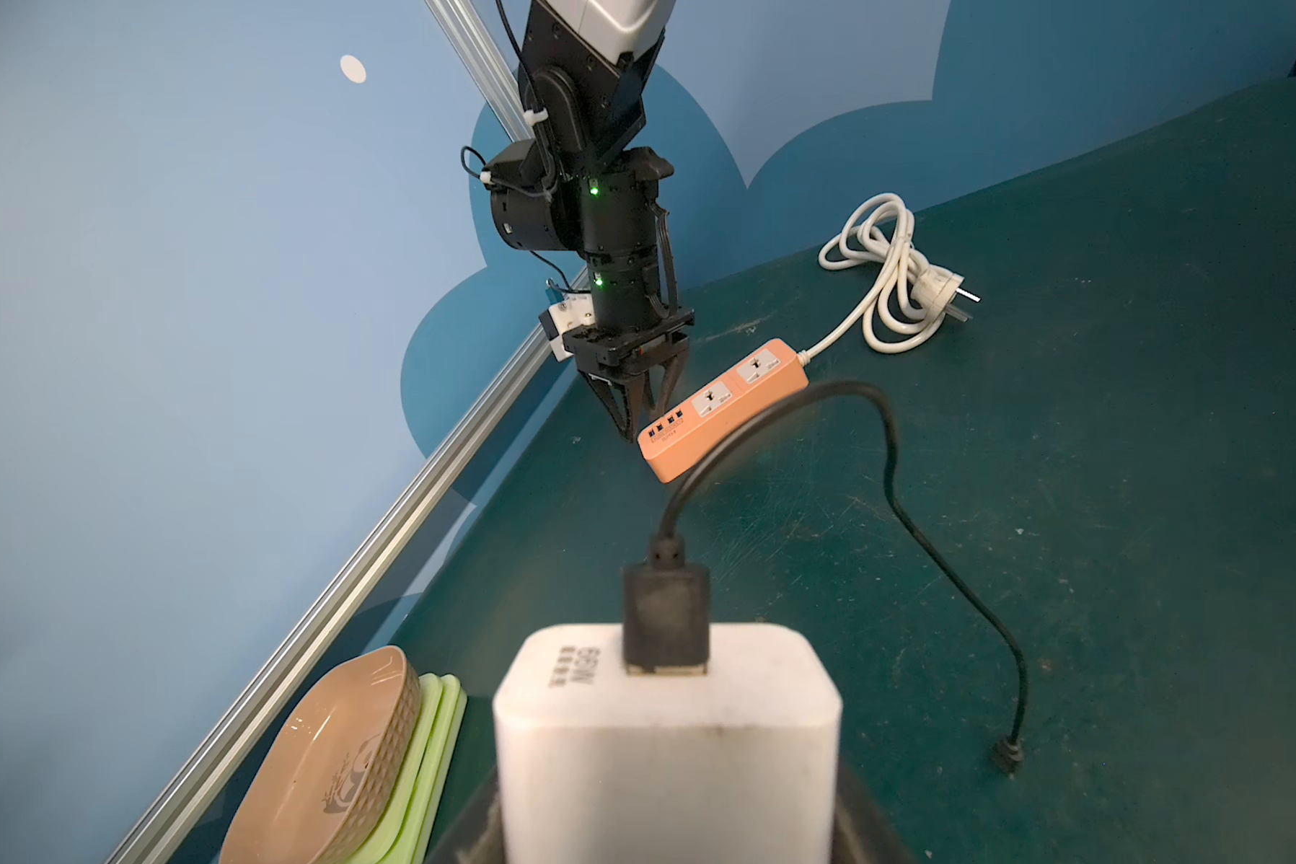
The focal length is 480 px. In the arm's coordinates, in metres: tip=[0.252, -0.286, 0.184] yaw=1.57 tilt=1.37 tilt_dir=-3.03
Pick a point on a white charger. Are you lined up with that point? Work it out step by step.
White charger: at (666, 750)
Going straight down, the gripper lands at: (665, 740)
Error right in the image: about 0.017 m
Error up in the image: about -0.015 m
Image right, in the arm's axes = (cos(yaw), sin(yaw)) = (cos(1.57), sin(1.57)) = (0.001, 1.000)
Image up, in the arm's axes = (-sin(yaw), cos(yaw)) = (-1.000, 0.001)
Move = error right * image right + error up * image up = 0.017 * (0.001, 1.000) + (-0.015) * (-1.000, 0.001) = (0.015, 0.017) m
Goal = tip + move = (0.252, -0.286) + (0.015, 0.017) = (0.267, -0.269) m
Distance to move = sqrt(0.015^2 + 0.017^2) = 0.023 m
Lined up (within 0.02 m)? 0.023 >= 0.02, so no
